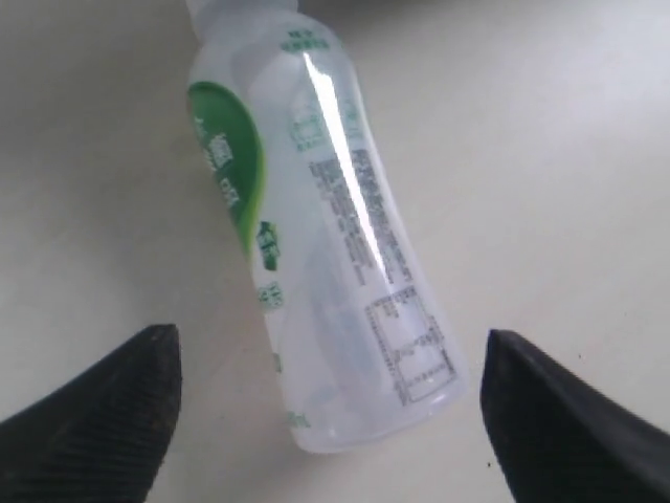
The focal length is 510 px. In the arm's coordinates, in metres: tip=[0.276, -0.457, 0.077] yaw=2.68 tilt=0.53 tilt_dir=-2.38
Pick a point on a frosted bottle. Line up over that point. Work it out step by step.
Frosted bottle: at (326, 241)
Spot straight below the gripper: (314, 350)
Error right in the image: about 0.003 m
Error up in the image: about 0.033 m
Image right, in the arm's axes = (cos(yaw), sin(yaw)) = (cos(2.68), sin(2.68)) = (-0.895, 0.445)
Image up, in the arm's axes = (-sin(yaw), cos(yaw)) = (-0.445, -0.895)
Move = error right * image right + error up * image up = 0.003 * (-0.895, 0.445) + 0.033 * (-0.445, -0.895) = (-0.017, -0.028) m
Goal = tip + move = (0.276, -0.457) + (-0.017, -0.028) = (0.259, -0.485) m
Distance to move = sqrt((-0.017)^2 + (-0.028)^2) = 0.033 m
Lined up to begin with (within 0.02 m)? 0.033 >= 0.02, so no
